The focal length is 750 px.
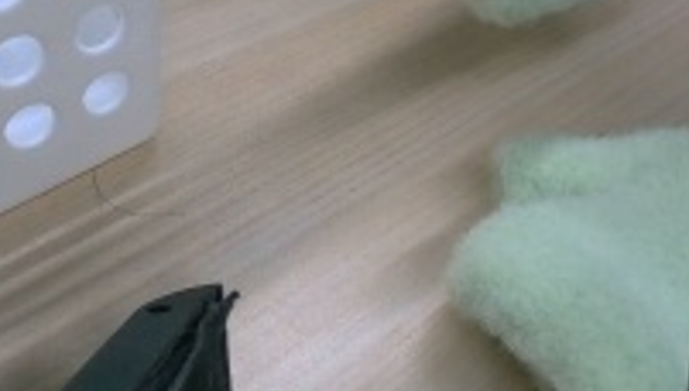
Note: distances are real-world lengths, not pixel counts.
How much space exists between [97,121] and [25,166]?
15 millimetres

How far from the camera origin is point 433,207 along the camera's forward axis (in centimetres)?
17.1

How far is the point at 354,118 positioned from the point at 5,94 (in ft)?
0.265

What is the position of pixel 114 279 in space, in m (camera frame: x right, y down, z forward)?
(-0.044, 0.016, 0.145)

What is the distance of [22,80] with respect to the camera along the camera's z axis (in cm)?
12.8

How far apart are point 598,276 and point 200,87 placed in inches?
3.99

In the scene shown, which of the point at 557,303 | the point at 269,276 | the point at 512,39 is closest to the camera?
the point at 557,303

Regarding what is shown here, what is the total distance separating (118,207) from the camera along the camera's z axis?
0.156m

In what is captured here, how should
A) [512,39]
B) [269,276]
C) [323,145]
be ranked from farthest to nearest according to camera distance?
[512,39] > [323,145] > [269,276]

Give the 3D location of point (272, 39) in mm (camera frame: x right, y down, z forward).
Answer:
(-18, -39, 196)

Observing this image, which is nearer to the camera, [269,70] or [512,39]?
[269,70]

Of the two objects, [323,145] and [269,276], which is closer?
[269,276]

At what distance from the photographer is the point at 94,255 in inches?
5.82

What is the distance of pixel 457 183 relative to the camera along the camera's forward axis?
177 mm

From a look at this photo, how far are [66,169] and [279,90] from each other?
2.16 inches

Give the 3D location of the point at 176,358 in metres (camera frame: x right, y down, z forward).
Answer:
(-0.018, 0.018, 0.080)

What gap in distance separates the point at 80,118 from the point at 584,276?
3.84 inches

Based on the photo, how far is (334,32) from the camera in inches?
7.97

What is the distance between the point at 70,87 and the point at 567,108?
0.126m

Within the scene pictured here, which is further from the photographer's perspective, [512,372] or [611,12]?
[611,12]

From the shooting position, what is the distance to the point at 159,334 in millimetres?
83

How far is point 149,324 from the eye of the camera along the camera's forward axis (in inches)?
3.39

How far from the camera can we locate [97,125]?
0.149m
